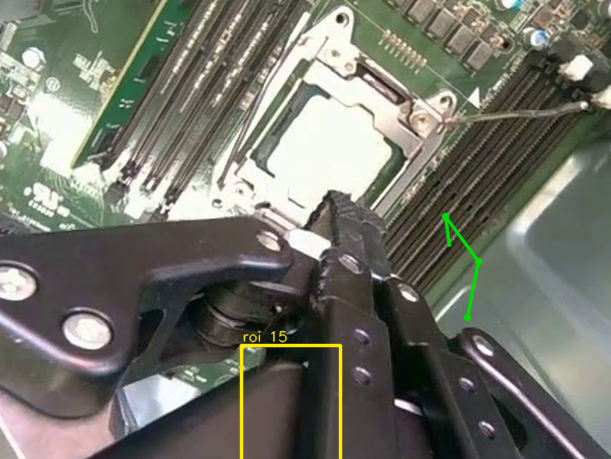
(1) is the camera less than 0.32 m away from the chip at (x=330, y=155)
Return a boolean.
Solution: true
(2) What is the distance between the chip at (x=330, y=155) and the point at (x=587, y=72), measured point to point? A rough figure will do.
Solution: 0.11 m
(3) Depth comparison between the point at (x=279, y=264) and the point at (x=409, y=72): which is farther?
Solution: the point at (x=409, y=72)
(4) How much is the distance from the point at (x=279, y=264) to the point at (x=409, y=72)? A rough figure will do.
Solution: 0.15 m
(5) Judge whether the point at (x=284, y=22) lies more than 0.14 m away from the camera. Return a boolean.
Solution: true
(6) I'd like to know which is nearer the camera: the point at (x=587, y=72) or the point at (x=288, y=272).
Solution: the point at (x=288, y=272)
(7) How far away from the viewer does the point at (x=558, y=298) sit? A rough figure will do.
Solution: 0.21 m
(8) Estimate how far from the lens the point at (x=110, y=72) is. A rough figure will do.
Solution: 0.22 m
